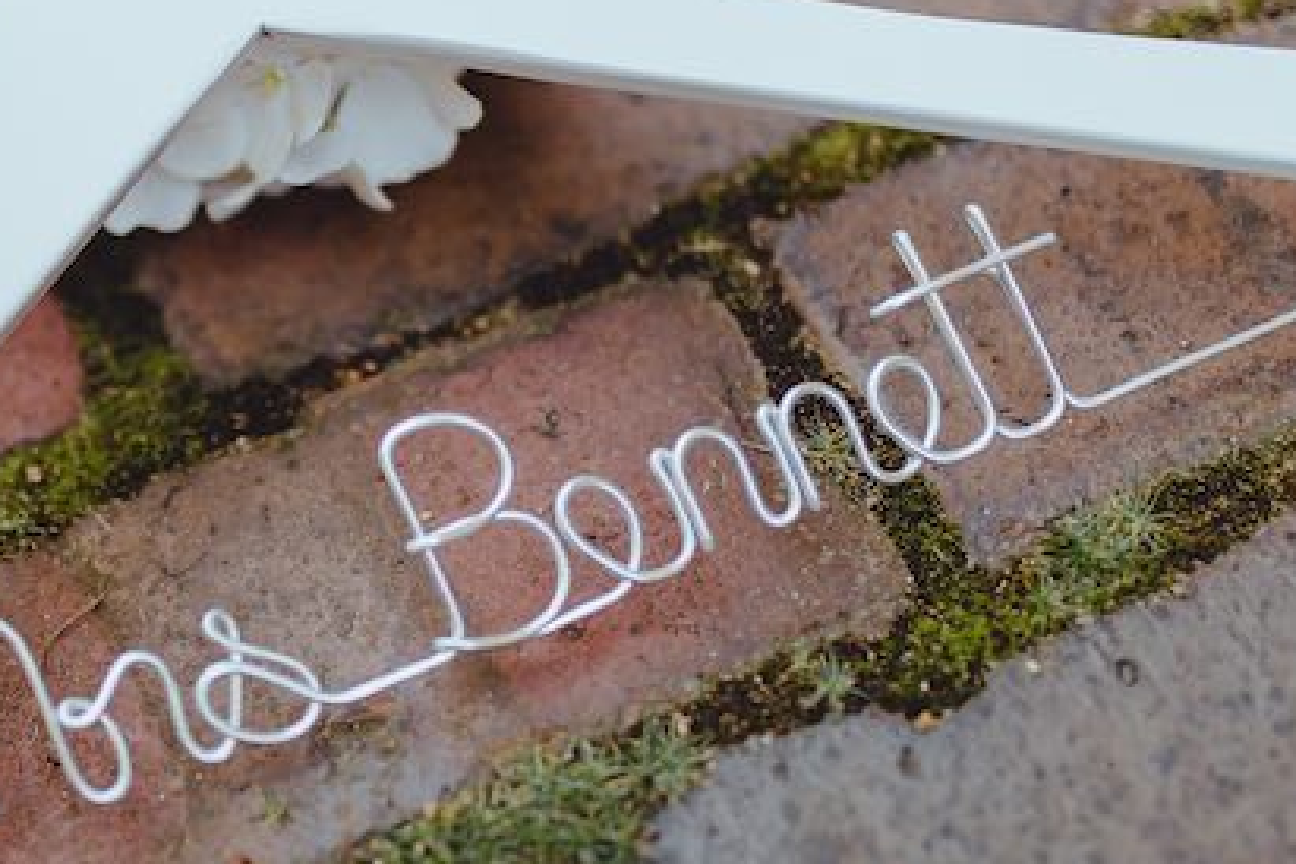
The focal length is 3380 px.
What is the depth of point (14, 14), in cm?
54.4
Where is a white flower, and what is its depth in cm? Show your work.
Position in the image: (301, 134)
Opposite edges: (105, 222), (461, 89)
Size in pixels = √((461 - 105)² + (222 - 89)²) = 380 px
Physical size ≈ 6.7 cm
Distance = focal length · physical size / size in pixels = 3380 · 6.7 / 380 = 59.6 cm
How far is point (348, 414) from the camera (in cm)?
60.1
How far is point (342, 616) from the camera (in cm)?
57.5
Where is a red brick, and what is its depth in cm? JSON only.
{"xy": [313, 610], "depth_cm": 57.7}
